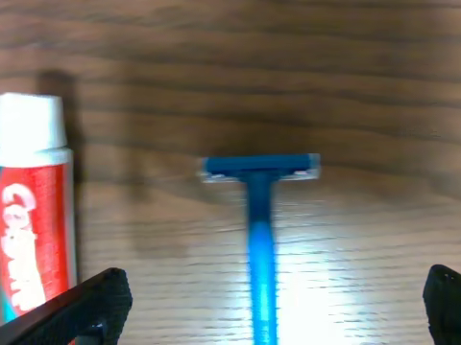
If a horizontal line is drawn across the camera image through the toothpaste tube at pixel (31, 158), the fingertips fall below it.
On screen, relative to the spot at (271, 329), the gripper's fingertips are higher.
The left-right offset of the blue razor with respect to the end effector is 0.4 centimetres left.
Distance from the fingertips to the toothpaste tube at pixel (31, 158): 8.7 centimetres.
